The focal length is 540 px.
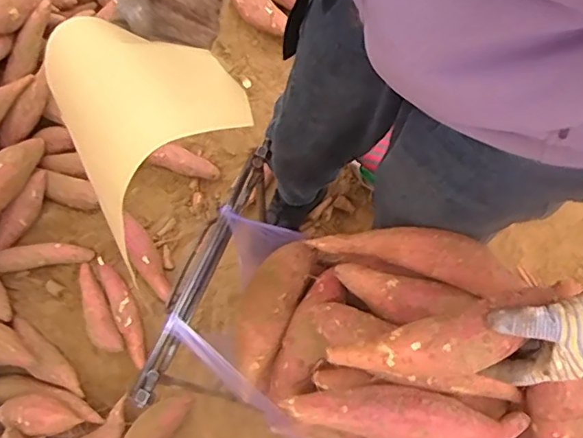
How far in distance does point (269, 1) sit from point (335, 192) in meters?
0.55

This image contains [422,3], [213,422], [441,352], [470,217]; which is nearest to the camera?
[422,3]

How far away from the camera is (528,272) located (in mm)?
1282

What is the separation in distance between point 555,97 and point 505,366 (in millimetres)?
245

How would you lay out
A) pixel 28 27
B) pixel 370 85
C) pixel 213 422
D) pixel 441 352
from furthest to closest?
1. pixel 28 27
2. pixel 213 422
3. pixel 370 85
4. pixel 441 352

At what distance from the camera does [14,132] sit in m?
1.34

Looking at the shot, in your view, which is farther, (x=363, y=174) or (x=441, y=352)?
(x=363, y=174)

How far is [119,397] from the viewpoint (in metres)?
1.19

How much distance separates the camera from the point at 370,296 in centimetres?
58.6

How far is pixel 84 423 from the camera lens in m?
1.11

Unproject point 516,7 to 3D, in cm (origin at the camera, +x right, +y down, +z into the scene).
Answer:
(12.8, -12.0, 30.6)

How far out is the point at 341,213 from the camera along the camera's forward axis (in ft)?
4.41

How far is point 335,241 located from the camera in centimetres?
62.4

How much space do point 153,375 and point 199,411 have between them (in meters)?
0.66

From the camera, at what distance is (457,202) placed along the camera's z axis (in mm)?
550

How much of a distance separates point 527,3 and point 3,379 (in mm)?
1225

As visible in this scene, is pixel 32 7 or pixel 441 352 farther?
pixel 32 7

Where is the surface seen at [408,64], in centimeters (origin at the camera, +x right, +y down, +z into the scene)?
(7.6, -10.0, 35.2)

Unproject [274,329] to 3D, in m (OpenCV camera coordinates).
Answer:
(-0.020, 0.127, 0.621)

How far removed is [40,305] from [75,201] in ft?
0.84

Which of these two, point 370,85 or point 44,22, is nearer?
point 370,85

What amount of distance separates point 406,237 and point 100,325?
805 millimetres

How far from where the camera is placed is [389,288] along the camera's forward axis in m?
0.58
